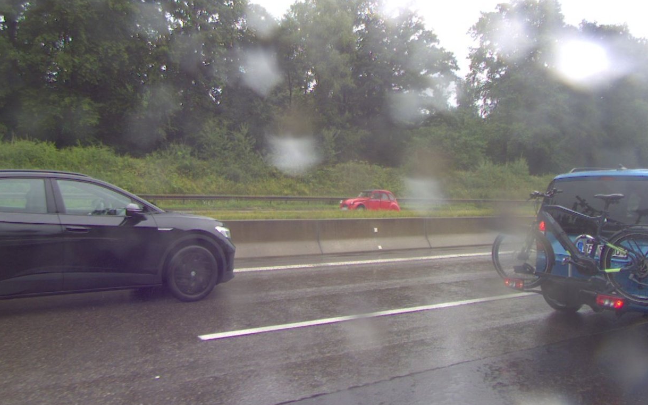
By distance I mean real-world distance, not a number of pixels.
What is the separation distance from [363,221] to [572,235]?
24.6ft

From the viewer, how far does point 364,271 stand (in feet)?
42.4

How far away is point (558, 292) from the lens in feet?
17.4

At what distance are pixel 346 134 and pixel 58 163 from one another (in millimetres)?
31466

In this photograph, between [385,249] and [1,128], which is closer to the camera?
[385,249]

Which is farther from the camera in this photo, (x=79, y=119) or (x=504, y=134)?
(x=504, y=134)

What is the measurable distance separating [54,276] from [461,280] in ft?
15.2

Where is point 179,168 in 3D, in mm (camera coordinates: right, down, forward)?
(-10719, -2457, 37893)

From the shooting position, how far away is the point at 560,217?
219 inches

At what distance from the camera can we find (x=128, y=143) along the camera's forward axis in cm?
4516

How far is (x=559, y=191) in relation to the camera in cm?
591

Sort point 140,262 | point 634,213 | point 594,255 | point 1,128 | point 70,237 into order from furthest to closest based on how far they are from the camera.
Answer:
point 1,128 → point 140,262 → point 70,237 → point 594,255 → point 634,213

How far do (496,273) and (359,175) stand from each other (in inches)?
1661

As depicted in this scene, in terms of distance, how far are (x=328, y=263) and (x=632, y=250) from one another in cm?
761

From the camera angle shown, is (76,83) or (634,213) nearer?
(634,213)

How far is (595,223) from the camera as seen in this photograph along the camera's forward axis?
208 inches

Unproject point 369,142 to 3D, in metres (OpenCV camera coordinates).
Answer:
(5.26, -6.86, 62.44)

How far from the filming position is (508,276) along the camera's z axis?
571cm

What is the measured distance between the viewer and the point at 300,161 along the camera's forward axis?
44617 millimetres

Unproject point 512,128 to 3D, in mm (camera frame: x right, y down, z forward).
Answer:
(24594, -9374, 71573)

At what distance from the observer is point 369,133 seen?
221ft

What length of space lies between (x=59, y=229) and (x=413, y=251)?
31.2ft

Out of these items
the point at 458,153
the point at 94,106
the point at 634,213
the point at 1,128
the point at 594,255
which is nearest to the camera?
the point at 634,213
